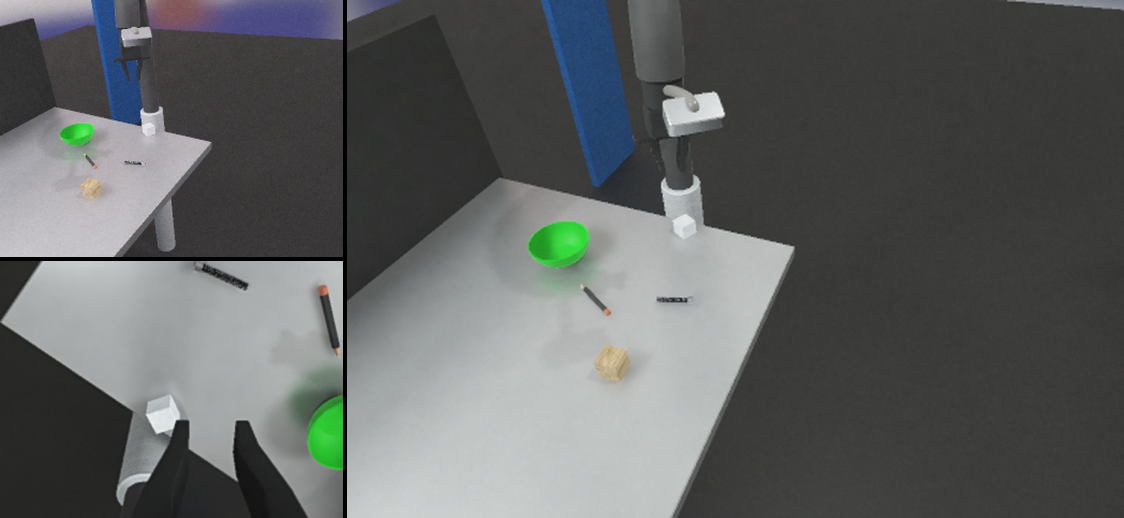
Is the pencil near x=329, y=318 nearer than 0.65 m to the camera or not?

yep

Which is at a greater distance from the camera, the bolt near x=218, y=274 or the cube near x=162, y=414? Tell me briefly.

My answer is the cube.

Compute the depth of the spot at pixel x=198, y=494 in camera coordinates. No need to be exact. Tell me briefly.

1.63 m or so.

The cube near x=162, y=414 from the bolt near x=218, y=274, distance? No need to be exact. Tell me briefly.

That's roughly 0.19 m.

